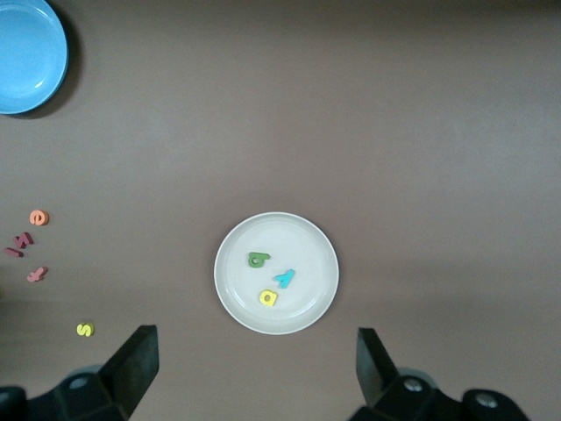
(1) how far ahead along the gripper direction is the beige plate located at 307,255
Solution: 38.6 cm.
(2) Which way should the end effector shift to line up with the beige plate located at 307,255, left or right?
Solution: Right.
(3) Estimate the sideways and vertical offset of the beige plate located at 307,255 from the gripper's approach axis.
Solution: Right 5.4 cm / down 5.7 cm.
